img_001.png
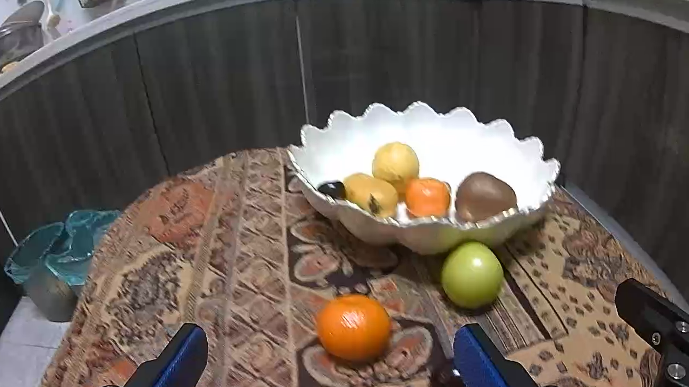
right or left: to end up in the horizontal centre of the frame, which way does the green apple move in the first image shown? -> left
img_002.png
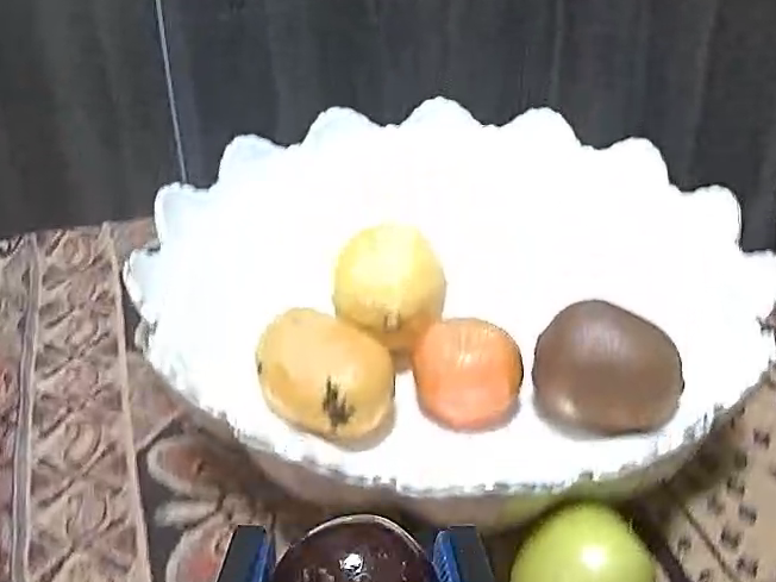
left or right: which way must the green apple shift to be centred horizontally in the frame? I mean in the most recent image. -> left
